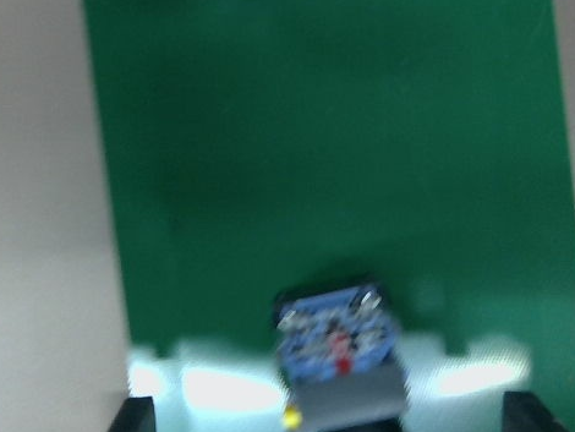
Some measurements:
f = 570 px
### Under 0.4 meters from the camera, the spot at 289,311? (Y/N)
Y

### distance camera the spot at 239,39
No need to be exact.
~20 centimeters

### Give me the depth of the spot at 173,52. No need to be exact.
~20 centimeters

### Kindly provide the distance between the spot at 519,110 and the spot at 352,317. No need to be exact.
~9 centimeters

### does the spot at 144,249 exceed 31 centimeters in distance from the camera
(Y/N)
N

